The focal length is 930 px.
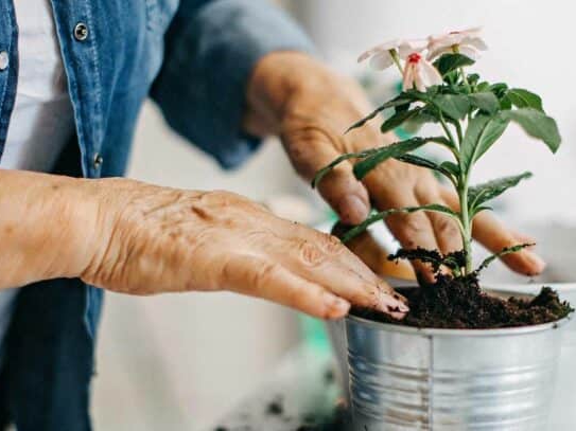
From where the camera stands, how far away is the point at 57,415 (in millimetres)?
1176

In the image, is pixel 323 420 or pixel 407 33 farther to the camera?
pixel 407 33

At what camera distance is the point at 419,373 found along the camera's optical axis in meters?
0.65

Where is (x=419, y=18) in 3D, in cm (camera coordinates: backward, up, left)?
(-220, 47, -31)

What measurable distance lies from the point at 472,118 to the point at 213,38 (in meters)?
0.66

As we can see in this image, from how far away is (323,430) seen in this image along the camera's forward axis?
3.35 ft

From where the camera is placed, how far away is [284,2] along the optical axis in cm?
257

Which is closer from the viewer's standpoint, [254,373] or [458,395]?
[458,395]

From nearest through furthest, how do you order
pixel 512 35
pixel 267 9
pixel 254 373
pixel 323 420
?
pixel 323 420, pixel 267 9, pixel 512 35, pixel 254 373

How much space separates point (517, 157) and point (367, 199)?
819 millimetres

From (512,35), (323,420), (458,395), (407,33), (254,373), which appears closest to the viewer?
(458,395)

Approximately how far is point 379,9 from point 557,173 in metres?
0.65

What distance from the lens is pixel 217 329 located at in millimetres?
2692

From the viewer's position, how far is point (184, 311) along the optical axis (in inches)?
101

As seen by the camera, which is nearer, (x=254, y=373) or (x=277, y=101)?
(x=277, y=101)

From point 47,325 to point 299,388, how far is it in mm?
341

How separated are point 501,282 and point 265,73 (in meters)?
0.45

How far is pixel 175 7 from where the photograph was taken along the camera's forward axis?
3.83 ft

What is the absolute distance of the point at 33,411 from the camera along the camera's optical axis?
119 centimetres

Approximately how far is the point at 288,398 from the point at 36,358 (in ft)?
1.02

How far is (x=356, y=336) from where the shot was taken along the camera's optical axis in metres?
0.70

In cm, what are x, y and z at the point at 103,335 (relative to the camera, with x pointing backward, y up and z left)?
(-245, -31, 47)

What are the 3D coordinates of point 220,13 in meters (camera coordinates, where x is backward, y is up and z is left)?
(-1.29, 0.28, 0.09)
